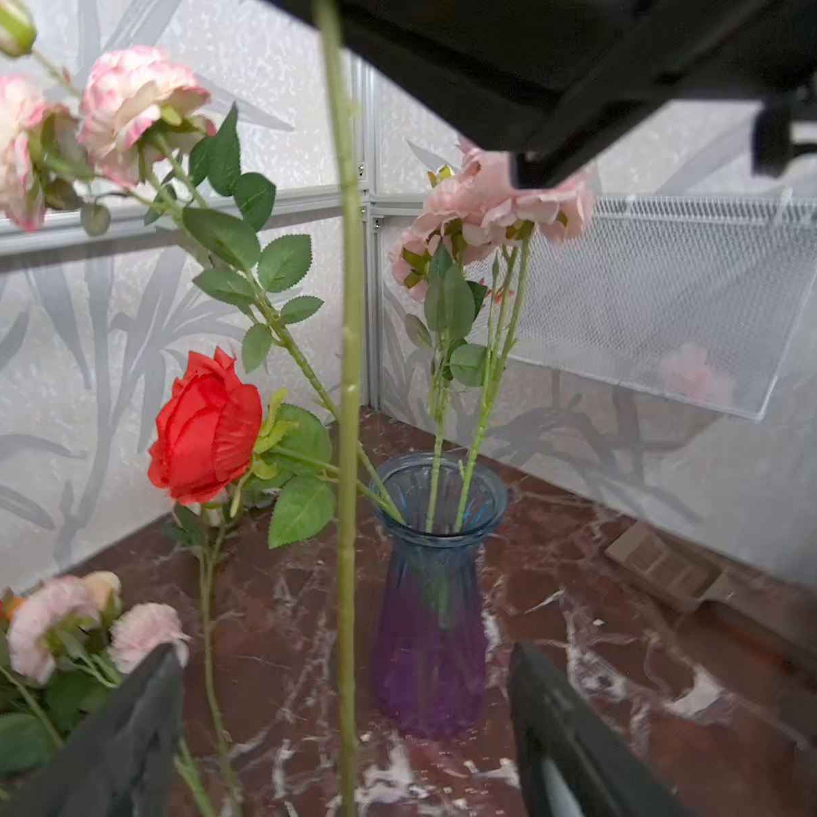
Towing the red rose at (207,421) and the dark vase away from the lens together, is the red rose at (207,421) the trailing one? yes
Would denying that the red rose at (207,421) is to the right of the dark vase be a mistake? no
If I drag the dark vase straight away from the red rose at (207,421), which way does it move in the image, left or right? right
